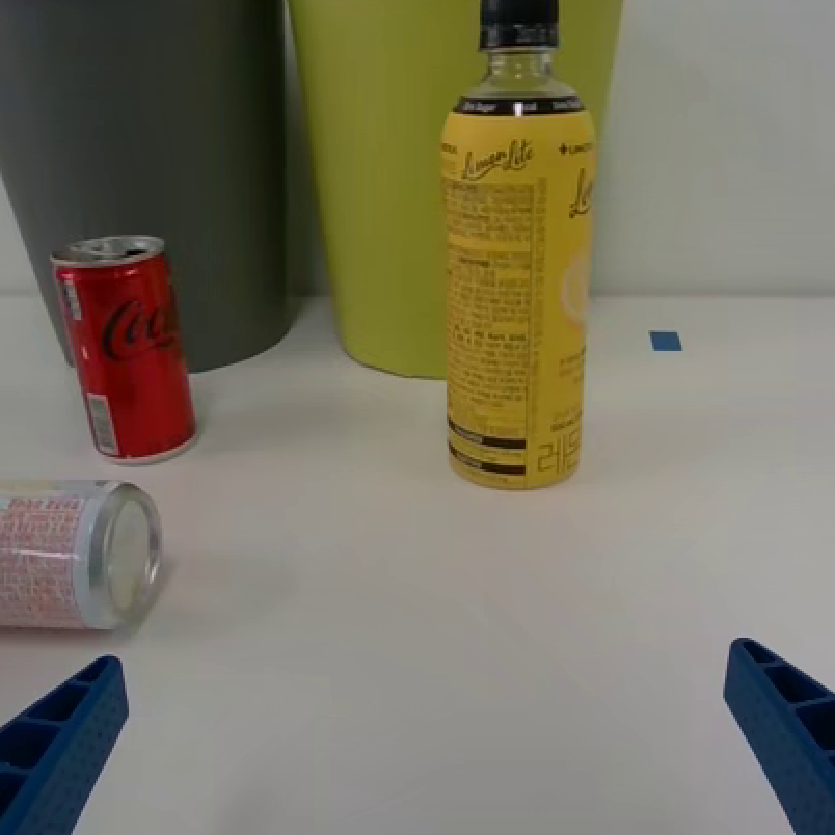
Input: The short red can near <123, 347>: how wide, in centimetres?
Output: 5.0 cm
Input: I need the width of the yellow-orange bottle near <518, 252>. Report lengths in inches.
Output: 2.4 in
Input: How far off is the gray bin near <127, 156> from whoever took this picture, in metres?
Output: 0.448 m
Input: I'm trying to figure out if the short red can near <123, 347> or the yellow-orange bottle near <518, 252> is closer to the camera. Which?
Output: The yellow-orange bottle
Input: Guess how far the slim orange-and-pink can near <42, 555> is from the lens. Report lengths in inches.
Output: 10.6 in
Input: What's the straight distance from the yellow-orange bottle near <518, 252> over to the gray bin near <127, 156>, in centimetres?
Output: 25.0 cm
